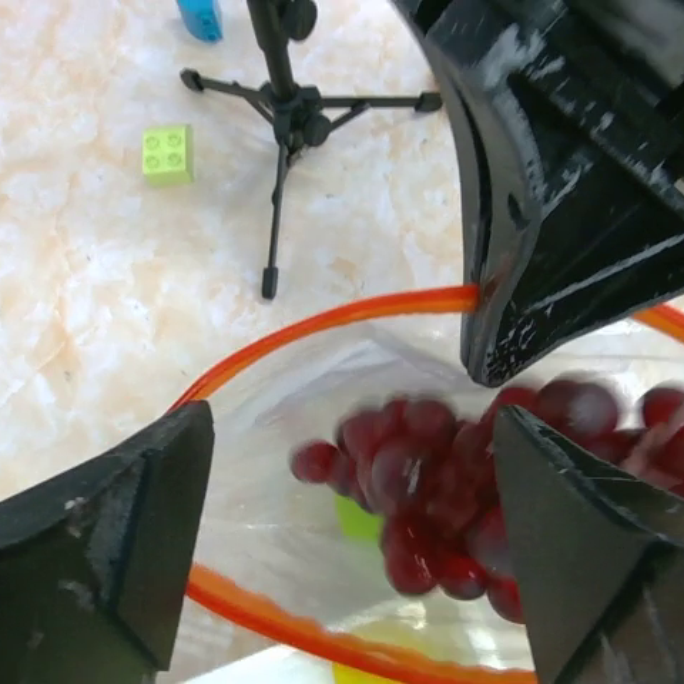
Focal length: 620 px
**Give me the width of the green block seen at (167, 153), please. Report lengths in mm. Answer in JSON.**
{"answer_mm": 37}

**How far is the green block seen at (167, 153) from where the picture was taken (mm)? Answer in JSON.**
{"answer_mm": 444}

